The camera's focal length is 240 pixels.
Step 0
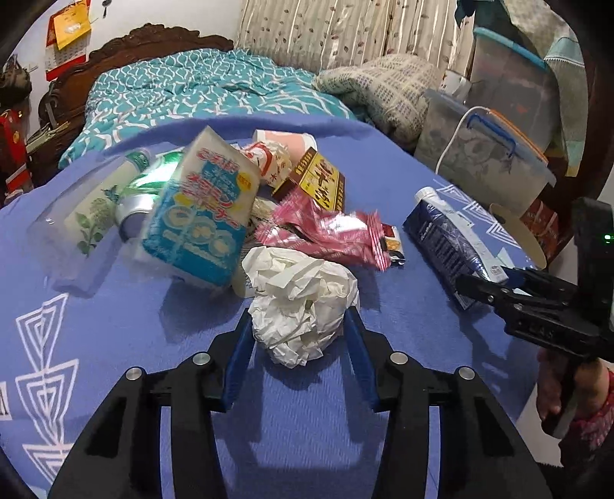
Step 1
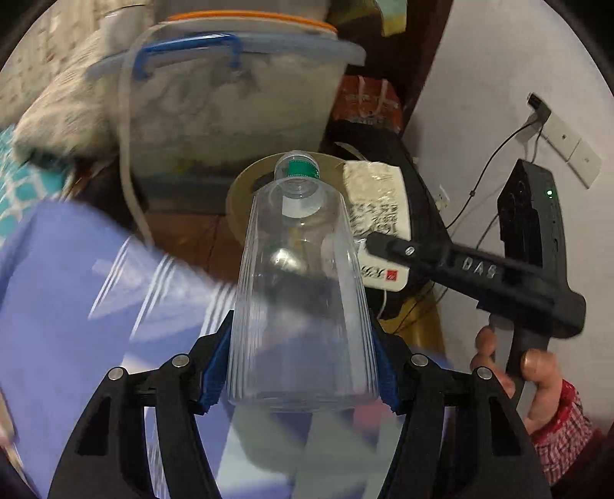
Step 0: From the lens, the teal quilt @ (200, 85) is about 35.3 in away.
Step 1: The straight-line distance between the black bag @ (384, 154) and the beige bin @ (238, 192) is 23.9 in.
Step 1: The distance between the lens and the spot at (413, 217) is 23.8 in.
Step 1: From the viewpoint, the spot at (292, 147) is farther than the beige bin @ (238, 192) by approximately 3.6 in.
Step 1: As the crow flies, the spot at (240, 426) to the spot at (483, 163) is 33.4 in.
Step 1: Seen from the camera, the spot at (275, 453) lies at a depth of 4.5 in.
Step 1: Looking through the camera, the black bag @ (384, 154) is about 27.4 in away.
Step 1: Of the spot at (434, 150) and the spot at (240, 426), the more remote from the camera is the spot at (434, 150).
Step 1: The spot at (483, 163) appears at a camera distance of 21.1 in.
